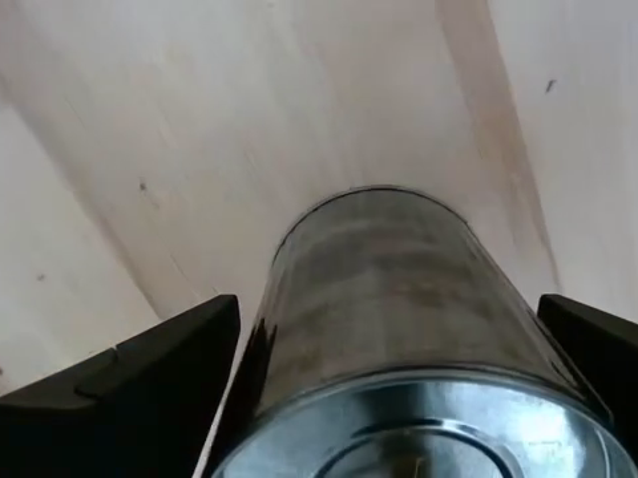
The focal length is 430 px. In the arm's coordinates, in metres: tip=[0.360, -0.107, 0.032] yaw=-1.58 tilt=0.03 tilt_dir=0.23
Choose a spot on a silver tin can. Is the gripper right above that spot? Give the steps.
Silver tin can: pixel (422, 387)
Spot straight below the gripper: (392, 317)
Gap right in the image ≈ 0.001 m
Gap up in the image ≈ 0.011 m, ignoring height (the point only appears below the landing spot because of the viewpoint)
Image right, in the arm's axes = (cos(yaw), sin(yaw)) = (cos(-1.58), sin(-1.58)) = (-0.009, -1.000)
Image up, in the arm's axes = (-sin(yaw), cos(yaw)) = (1.000, -0.009)
Move = gap right × image right + gap up × image up = 0.001 × (-0.009, -1.000) + 0.011 × (1.000, -0.009) = (0.011, -0.001) m
Target = tip + move = (0.360, -0.107) + (0.011, -0.001) = (0.371, -0.108) m
Distance to move = √(0.011² + (-0.001)²) = 0.011 m
Lined up (within 0.02 m)? 0.011 < 0.02, so yes
